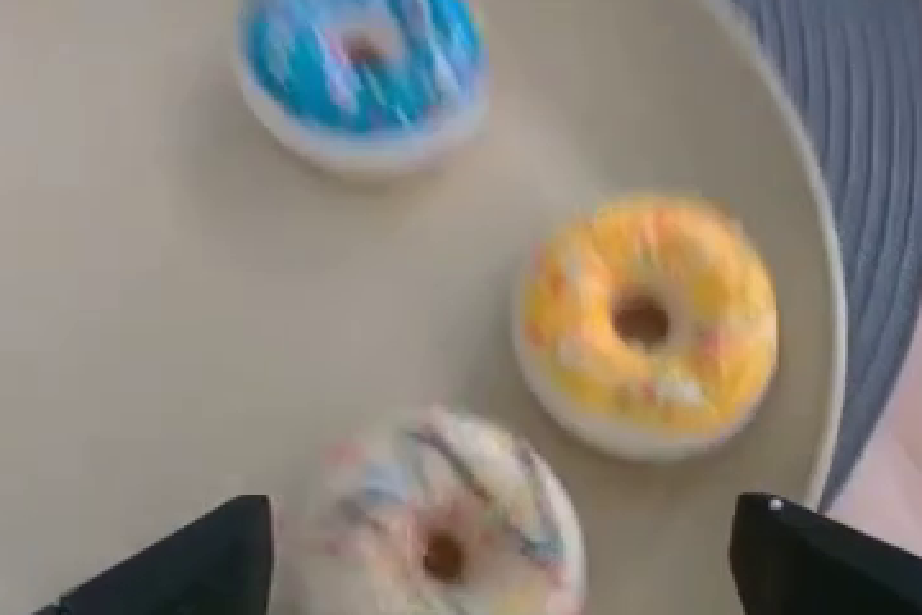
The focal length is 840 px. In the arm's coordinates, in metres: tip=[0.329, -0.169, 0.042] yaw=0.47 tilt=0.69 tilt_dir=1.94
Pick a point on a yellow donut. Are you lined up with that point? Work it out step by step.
Yellow donut: pixel (646, 324)
Spot straight below the gripper: (492, 568)
Error right in the picture ≈ 0.031 m
Error up in the picture ≈ 0.046 m
Picture right, in the arm's axes = (cos(yaw), sin(yaw)) = (cos(0.47), sin(0.47)) = (0.892, 0.453)
Picture up, in the arm's axes = (-sin(yaw), cos(yaw)) = (-0.453, 0.892)
Move = error right × picture right + error up × picture up = 0.031 × (0.892, 0.453) + 0.046 × (-0.453, 0.892) = (0.007, 0.055) m
Goal = tip + move = (0.329, -0.169) + (0.007, 0.055) = (0.336, -0.114) m
Length of the move = √(0.007² + 0.055²) = 0.055 m
Lined up (within 0.02 m)? 0.055 ≥ 0.02, so no
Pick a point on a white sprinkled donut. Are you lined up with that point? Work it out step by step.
White sprinkled donut: pixel (436, 552)
Spot straight below the gripper: (492, 568)
Error right in the picture ≈ -0.009 m
Error up in the picture ≈ 0.002 m
Picture right, in the arm's axes = (cos(yaw), sin(yaw)) = (cos(0.47), sin(0.47)) = (0.892, 0.453)
Picture up, in the arm's axes = (-sin(yaw), cos(yaw)) = (-0.453, 0.892)
Move = error right × picture right + error up × picture up = -0.009 × (0.892, 0.453) + 0.002 × (-0.453, 0.892) = (-0.009, -0.002) m
Goal = tip + move = (0.329, -0.169) + (-0.009, -0.002) = (0.320, -0.171) m
Length of the move = √((-0.009)² + (-0.002)²) = 0.009 m
Lined up (within 0.02 m)? 0.009 < 0.02, so yes
